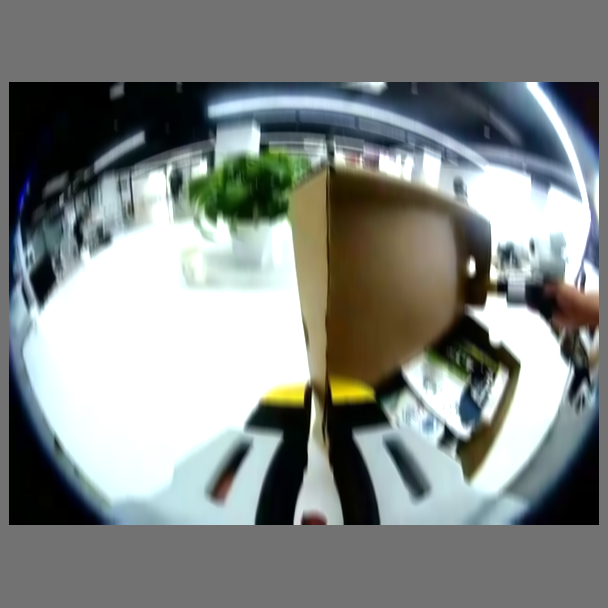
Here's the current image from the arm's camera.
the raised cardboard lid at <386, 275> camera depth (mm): 158
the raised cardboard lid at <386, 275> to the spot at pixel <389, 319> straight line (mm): 39
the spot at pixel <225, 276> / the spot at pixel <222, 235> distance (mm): 349
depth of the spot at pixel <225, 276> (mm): 454
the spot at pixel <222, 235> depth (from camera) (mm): 703
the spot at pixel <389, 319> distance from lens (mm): 168
